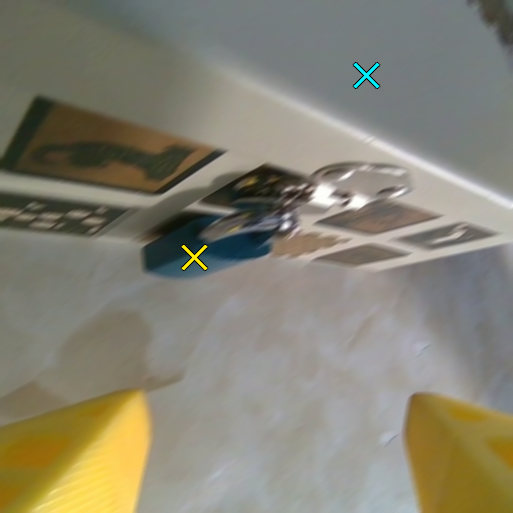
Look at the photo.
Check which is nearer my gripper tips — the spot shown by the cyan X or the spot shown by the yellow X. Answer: Checking the spot shown by the cyan X against the spot shown by the yellow X, the one nearer my gripper is the spot shown by the yellow X.
